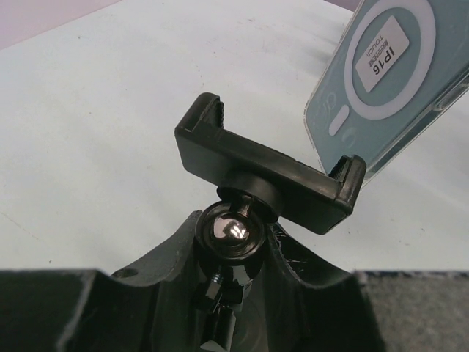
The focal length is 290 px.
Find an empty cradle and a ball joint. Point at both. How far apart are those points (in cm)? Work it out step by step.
Empty cradle: pixel (267, 177), depth ≈ 10.9 cm
Ball joint: pixel (231, 233), depth ≈ 10.4 cm
Difference across the image ≈ 2.5 cm
Depth difference = 10.9 - 10.4 = 0.5 cm
Straight-line distance = √(difference across the image² + depth difference²) = √(2.5² + 0.5²) = 2.5 cm
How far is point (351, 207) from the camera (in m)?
0.104
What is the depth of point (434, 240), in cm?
29.8
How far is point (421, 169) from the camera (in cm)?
35.0
